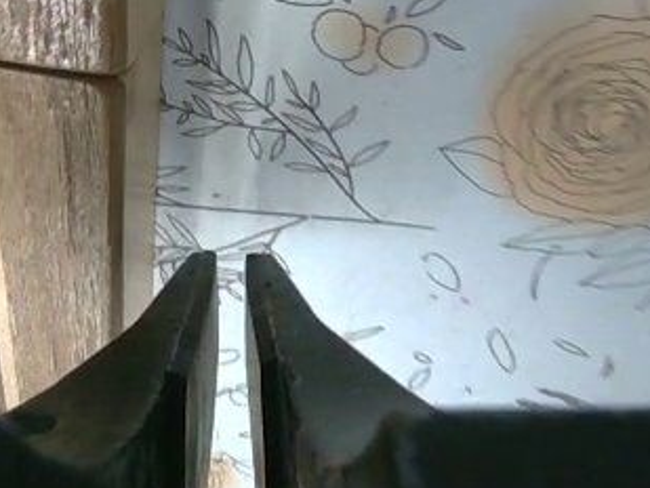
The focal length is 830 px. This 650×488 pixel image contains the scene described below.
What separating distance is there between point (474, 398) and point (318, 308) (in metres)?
0.042

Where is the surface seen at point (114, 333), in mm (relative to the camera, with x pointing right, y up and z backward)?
(-39, -17, -152)

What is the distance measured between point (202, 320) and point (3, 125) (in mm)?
43

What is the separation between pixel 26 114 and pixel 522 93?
0.081m

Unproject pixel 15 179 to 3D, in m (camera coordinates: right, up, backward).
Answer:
(-0.050, 0.010, -0.129)

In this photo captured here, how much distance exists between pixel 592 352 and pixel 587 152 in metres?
0.049

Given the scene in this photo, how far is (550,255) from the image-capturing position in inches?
6.37

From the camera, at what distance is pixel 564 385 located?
0.184 meters

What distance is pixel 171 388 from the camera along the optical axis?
0.088 m

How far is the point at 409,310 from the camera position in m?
0.174

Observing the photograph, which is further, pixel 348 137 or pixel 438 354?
pixel 438 354

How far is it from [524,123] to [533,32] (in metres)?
0.017

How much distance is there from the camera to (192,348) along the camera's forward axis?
0.109 m

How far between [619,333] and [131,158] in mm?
104

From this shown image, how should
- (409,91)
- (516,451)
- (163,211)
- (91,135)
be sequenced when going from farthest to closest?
(163,211) → (409,91) → (91,135) → (516,451)

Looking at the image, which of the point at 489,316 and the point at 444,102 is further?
the point at 489,316

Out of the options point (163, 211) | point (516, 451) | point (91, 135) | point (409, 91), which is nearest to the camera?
point (516, 451)

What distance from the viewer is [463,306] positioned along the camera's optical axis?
17.2 centimetres

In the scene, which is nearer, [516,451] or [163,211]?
[516,451]

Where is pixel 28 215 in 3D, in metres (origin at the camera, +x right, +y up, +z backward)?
(-0.050, 0.005, -0.134)

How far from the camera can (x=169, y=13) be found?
13.6 centimetres

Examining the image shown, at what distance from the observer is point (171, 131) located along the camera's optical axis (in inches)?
5.96

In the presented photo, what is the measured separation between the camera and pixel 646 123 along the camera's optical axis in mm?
142
